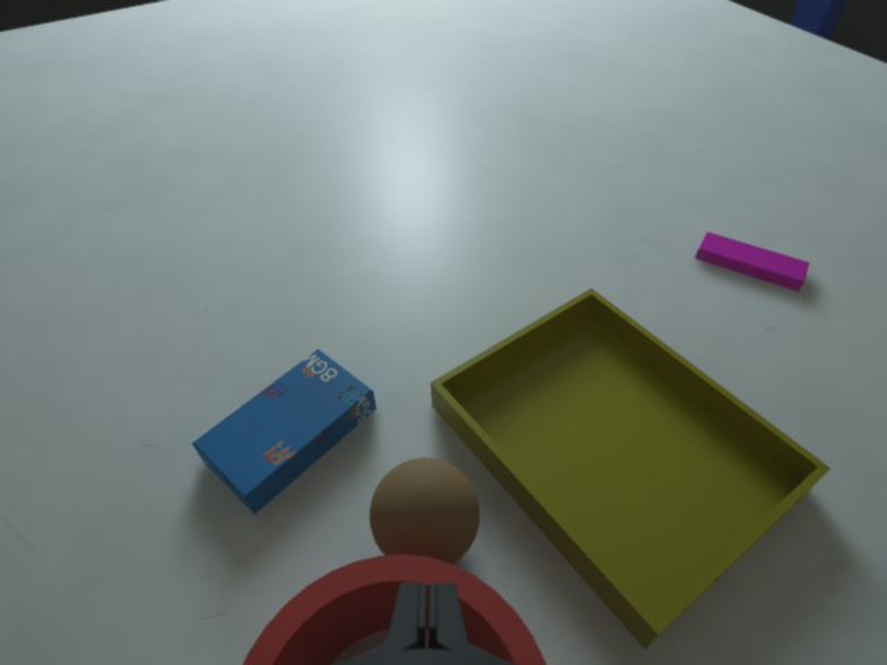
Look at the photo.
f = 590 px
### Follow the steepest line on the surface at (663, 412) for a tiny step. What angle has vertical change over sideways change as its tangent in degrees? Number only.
0

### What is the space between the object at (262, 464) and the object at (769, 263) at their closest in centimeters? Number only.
21.4

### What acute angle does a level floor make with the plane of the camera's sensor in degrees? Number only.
42

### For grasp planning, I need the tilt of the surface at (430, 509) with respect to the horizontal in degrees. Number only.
22

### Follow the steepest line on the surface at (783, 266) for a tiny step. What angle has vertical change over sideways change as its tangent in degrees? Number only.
1

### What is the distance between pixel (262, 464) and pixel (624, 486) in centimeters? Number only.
15.5

